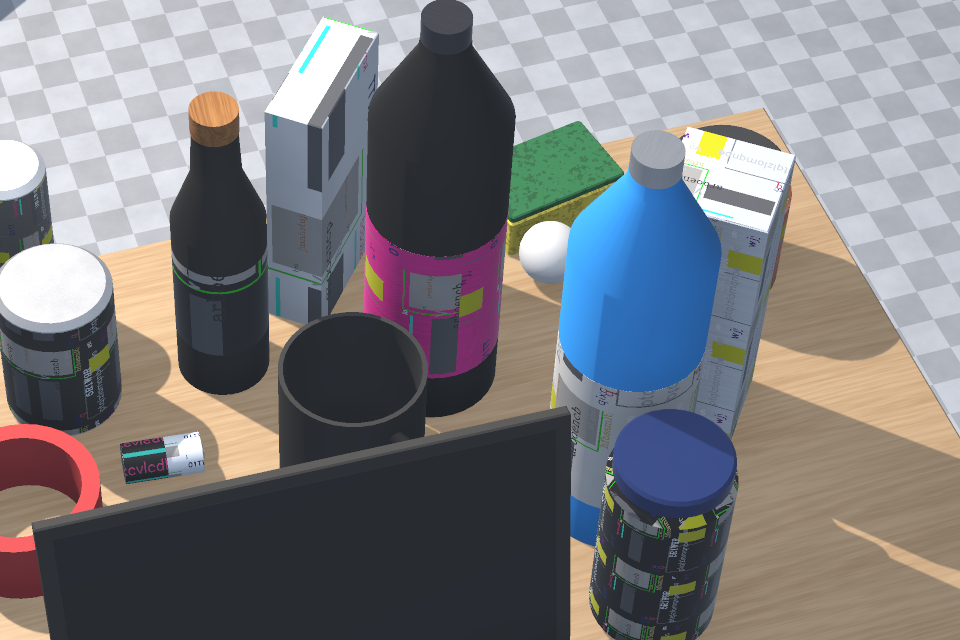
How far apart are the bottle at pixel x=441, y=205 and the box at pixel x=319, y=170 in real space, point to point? 0.11 m
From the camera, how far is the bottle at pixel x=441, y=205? 1.55 m
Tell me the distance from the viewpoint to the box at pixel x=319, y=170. 1.63 m
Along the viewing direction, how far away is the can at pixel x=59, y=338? 1.60 m
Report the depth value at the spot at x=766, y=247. 1.55 m
